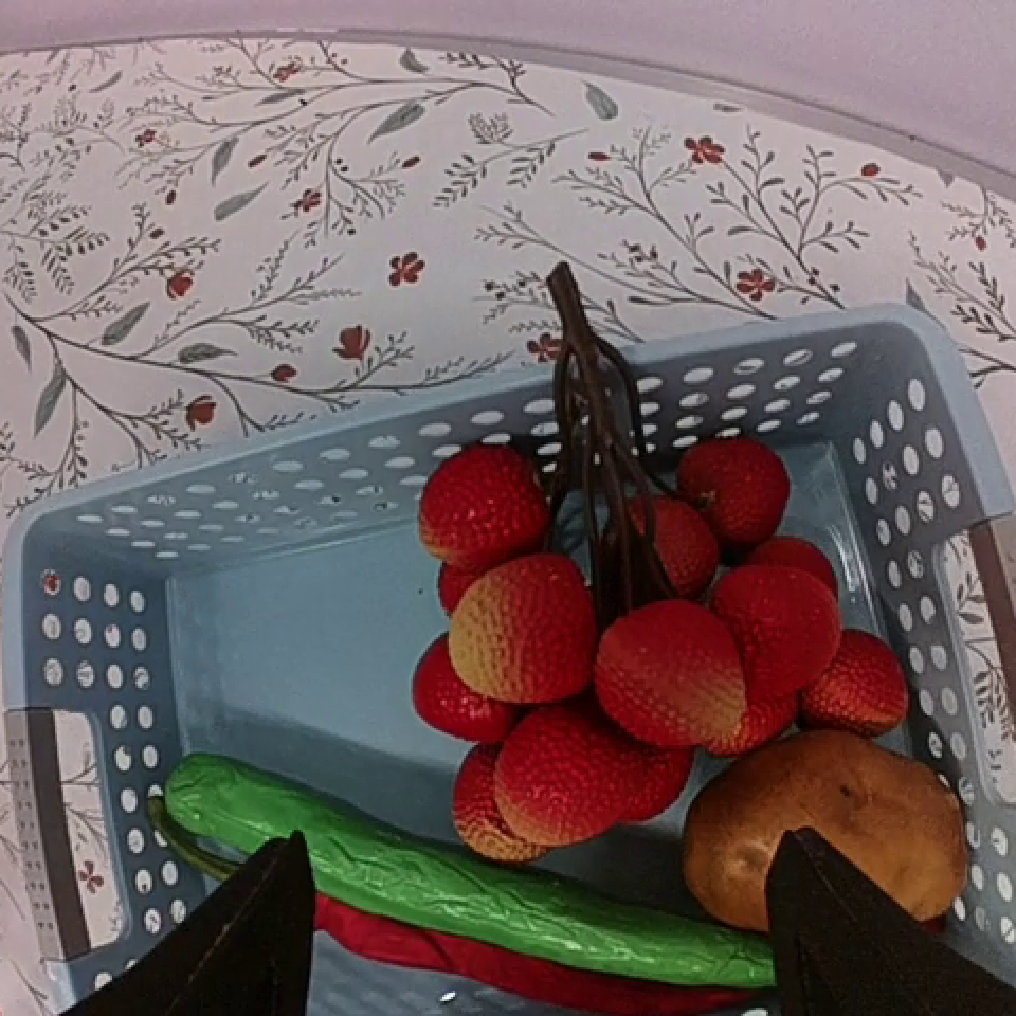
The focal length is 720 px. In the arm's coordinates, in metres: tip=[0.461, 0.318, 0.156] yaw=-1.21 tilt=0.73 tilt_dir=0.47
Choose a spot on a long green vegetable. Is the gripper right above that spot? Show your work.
Long green vegetable: pixel (373, 868)
Where the gripper would land: (570, 803)
Error right in the picture ≈ -0.061 m
Error up in the picture ≈ -0.026 m
Picture right, in the arm's axes = (cos(yaw), sin(yaw)) = (cos(-1.21), sin(-1.21)) = (0.353, -0.936)
Picture up, in the arm's axes = (-sin(yaw), cos(yaw)) = (0.936, 0.353)
Move = error right × picture right + error up × picture up = -0.061 × (0.353, -0.936) + (-0.026) × (0.936, 0.353) = (-0.046, 0.048) m
New position = tip + move = (0.461, 0.318) + (-0.046, 0.048) = (0.415, 0.366) m
Length of the move = √((-0.046)² + 0.048²) = 0.066 m
Lined up (within 0.02 m)? 0.066 ≥ 0.02, so no
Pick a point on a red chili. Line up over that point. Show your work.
Red chili: pixel (384, 940)
Where the gripper would land: (570, 803)
Error right in the picture ≈ -0.064 m
Error up in the picture ≈ -0.056 m
Picture right, in the arm's axes = (cos(yaw), sin(yaw)) = (cos(-1.21), sin(-1.21)) = (0.353, -0.936)
Picture up, in the arm's axes = (-sin(yaw), cos(yaw)) = (0.936, 0.353)
Move = error right × picture right + error up × picture up = -0.064 × (0.353, -0.936) + (-0.056) × (0.936, 0.353) = (-0.075, 0.040) m
New position = tip + move = (0.461, 0.318) + (-0.075, 0.040) = (0.386, 0.358) m
Length of the move = √((-0.075)² + 0.040²) = 0.085 m
Lined up before the move (within 0.02 m)? 0.085 ≥ 0.02, so no
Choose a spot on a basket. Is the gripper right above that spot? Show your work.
Basket: pixel (242, 608)
Where the gripper would land: (570, 803)
Error right in the picture ≈ -0.126 m
Error up in the picture ≈ 0.060 m
Picture right, in the arm's axes = (cos(yaw), sin(yaw)) = (cos(-1.21), sin(-1.21)) = (0.353, -0.936)
Picture up, in the arm's axes = (-sin(yaw), cos(yaw)) = (0.936, 0.353)
Move = error right × picture right + error up × picture up = -0.126 × (0.353, -0.936) + 0.060 × (0.936, 0.353) = (0.012, 0.139) m
New position = tip + move = (0.461, 0.318) + (0.012, 0.139) = (0.473, 0.457) m
Length of the move = √(0.012² + 0.139²) = 0.140 m
Lined up (within 0.02 m)? 0.140 ≥ 0.02, so no
